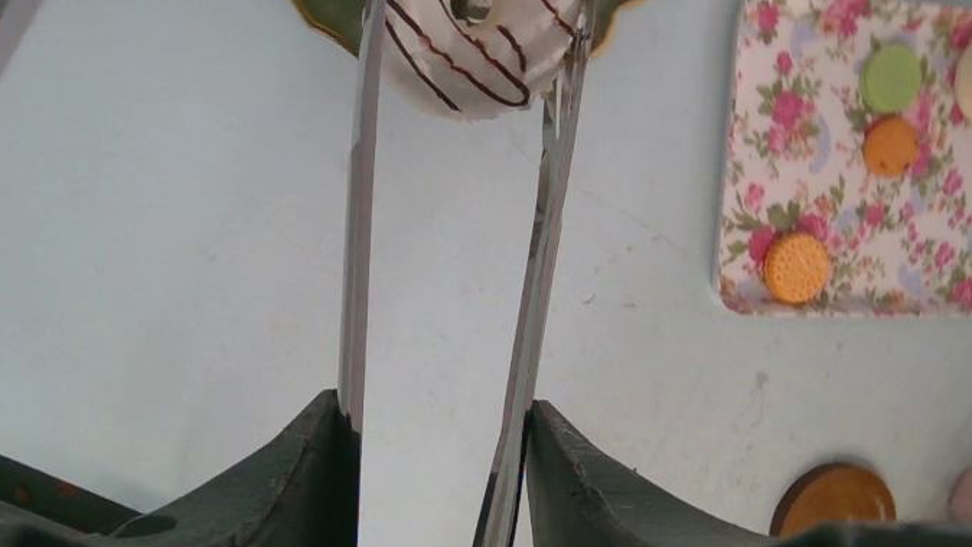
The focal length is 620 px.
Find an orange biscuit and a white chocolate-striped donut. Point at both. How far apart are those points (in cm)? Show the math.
Orange biscuit: pixel (796, 259), depth ≈ 42.7 cm
White chocolate-striped donut: pixel (470, 71), depth ≈ 14.5 cm
Difference in the image plane ≈ 23.5 cm
Depth difference = 42.7 - 14.5 = 28.2 cm
Distance = √(difference in the image plane² + depth difference²) = √(23.5² + 28.2²) = 36.7 cm
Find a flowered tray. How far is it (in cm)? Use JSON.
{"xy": [938, 237], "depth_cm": 46.5}
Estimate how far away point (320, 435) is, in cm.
11.7
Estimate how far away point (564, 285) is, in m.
0.405
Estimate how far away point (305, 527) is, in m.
0.096
